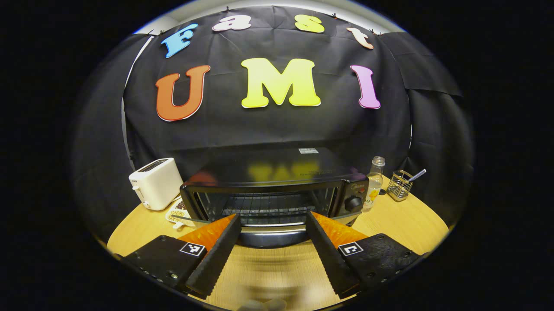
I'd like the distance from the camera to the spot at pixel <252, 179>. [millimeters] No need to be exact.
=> 203 millimetres
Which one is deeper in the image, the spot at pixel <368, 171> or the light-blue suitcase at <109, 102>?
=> I can't find the light-blue suitcase in this picture.
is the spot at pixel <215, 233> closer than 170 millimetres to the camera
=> Yes
